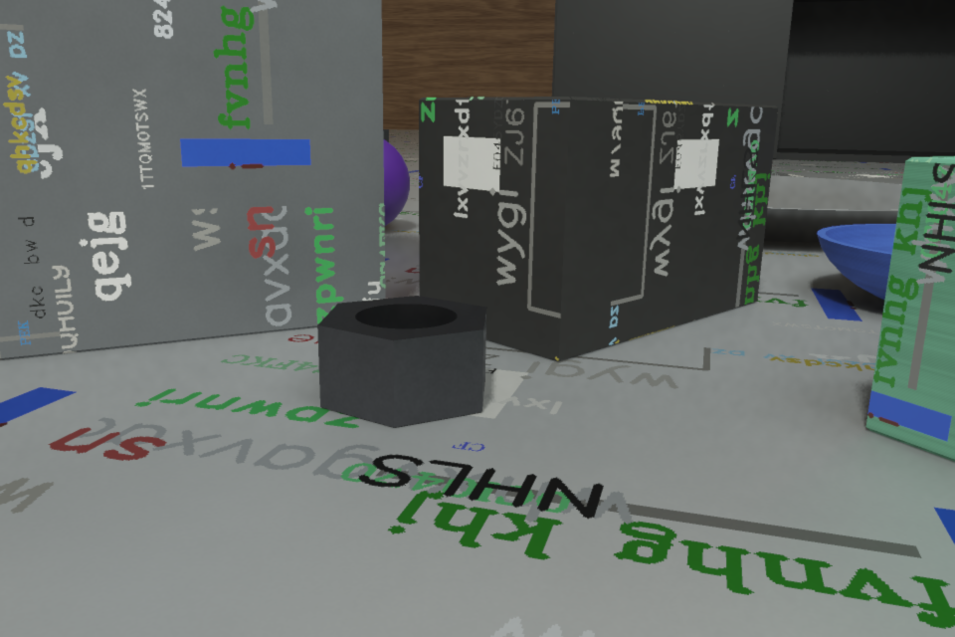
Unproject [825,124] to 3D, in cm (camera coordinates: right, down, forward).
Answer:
(71.6, -39.9, 162.1)

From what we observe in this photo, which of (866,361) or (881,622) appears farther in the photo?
(866,361)

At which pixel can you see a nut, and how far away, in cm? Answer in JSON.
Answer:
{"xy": [403, 360], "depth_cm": 17.3}

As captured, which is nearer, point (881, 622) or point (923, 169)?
point (881, 622)

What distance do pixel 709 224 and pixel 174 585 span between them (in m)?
0.208

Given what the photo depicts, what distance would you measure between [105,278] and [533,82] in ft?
11.134

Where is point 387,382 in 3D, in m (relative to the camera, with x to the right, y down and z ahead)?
(-0.020, 0.014, 0.174)

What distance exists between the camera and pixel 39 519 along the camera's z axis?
13.4 cm

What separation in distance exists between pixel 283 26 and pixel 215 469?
0.138 meters

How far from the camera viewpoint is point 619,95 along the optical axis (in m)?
1.463

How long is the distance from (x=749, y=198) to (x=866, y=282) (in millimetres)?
54

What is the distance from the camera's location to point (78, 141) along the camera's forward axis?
214mm

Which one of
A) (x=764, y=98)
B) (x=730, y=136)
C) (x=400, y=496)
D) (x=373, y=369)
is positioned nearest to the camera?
(x=400, y=496)

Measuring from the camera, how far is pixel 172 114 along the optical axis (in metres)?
0.223

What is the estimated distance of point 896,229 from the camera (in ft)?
0.549

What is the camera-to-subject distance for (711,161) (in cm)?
26.0

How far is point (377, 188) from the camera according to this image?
255 mm

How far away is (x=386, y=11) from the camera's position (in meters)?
3.552
